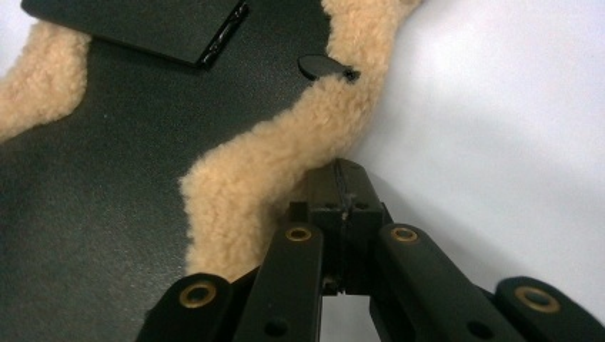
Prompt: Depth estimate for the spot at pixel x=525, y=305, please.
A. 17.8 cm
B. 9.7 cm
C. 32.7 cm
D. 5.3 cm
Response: D

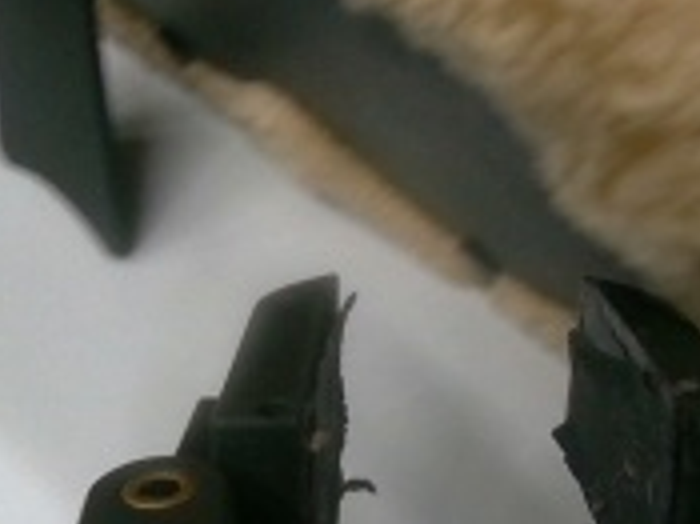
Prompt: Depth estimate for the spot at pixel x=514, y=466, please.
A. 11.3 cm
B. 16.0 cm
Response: B

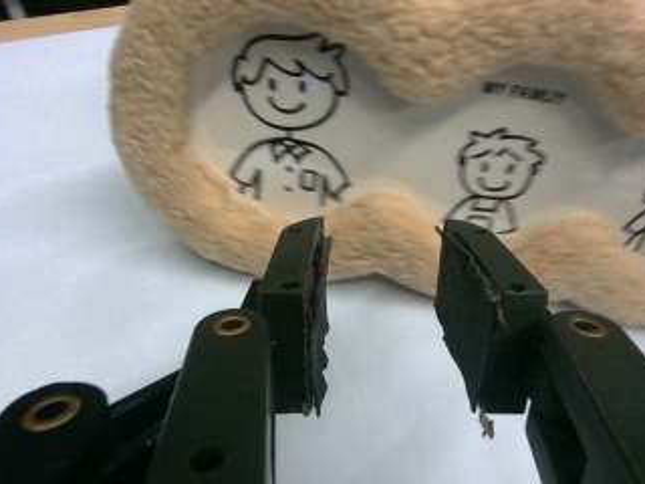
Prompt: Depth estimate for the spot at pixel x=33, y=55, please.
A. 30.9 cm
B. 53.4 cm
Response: A

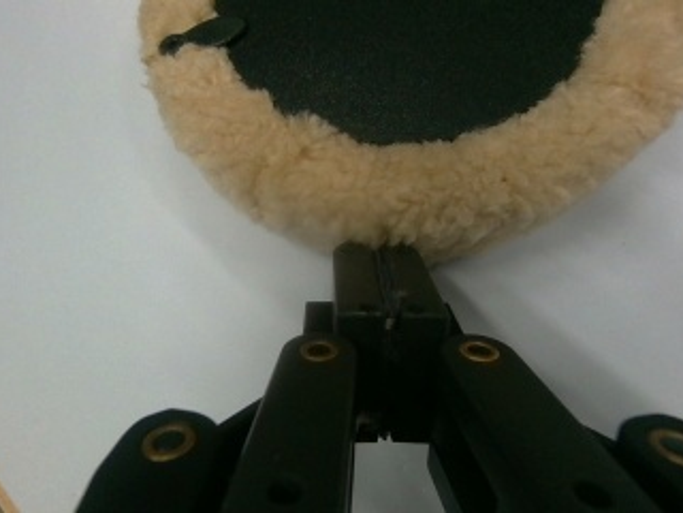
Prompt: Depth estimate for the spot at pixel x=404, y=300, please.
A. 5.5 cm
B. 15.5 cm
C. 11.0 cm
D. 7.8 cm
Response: D

